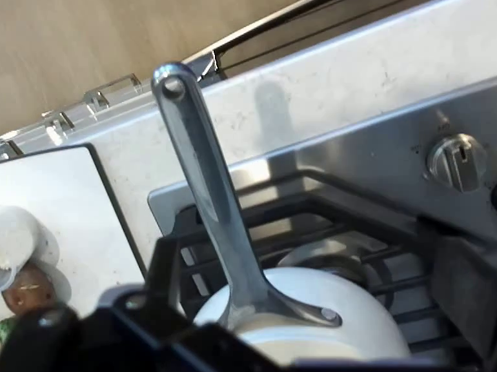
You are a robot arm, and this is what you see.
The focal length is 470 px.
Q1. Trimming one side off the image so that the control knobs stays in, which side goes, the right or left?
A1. left

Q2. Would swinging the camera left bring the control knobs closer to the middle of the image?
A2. no

